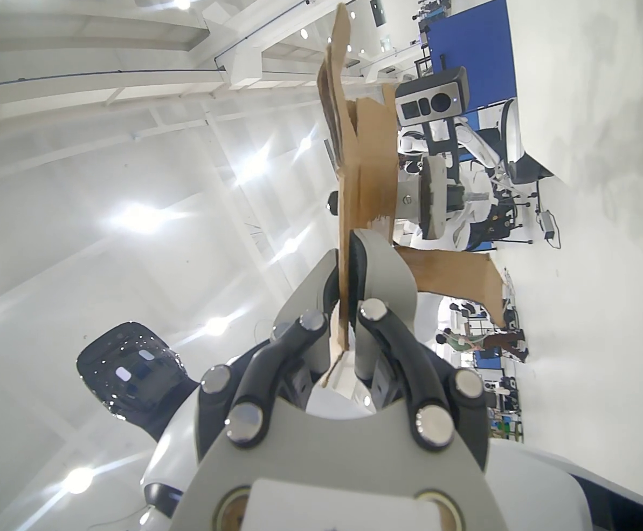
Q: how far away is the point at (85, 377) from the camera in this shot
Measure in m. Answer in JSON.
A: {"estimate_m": 0.52}
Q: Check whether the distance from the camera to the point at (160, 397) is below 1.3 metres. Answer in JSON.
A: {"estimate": true}
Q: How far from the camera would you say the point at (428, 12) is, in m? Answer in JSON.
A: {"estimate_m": 4.79}
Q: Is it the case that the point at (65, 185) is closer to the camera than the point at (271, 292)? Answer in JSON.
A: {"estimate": true}
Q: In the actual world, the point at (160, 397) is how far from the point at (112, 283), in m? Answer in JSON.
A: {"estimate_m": 4.03}
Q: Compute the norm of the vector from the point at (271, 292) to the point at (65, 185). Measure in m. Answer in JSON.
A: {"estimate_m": 3.80}
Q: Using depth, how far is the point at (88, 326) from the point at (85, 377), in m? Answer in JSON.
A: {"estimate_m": 3.94}
